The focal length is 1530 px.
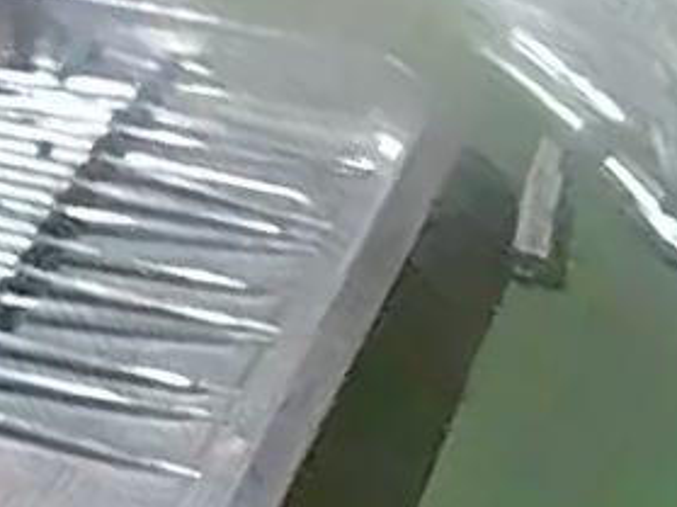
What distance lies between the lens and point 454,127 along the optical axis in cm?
44.4

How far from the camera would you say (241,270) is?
450mm

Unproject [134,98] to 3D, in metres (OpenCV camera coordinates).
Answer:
(-0.066, -0.050, 0.497)

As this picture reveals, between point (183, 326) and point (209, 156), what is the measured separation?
6.7 centimetres

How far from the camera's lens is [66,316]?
0.44 m

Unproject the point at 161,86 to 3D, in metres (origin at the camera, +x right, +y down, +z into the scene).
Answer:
(-0.058, -0.054, 0.500)

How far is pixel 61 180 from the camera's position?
47.5 centimetres

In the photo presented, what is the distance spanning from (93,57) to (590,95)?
16.2 centimetres

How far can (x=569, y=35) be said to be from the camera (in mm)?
497

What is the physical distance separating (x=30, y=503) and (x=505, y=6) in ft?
0.74

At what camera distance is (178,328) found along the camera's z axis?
0.44 m

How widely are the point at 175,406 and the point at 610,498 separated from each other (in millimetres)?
120

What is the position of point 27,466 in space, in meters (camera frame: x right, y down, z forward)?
(-0.083, 0.057, 0.408)

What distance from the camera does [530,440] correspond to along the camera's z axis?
407mm

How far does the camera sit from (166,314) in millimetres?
443

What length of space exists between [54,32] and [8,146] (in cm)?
4.8

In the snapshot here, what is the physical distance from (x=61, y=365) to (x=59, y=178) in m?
0.07

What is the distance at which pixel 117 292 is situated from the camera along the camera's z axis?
0.45 m
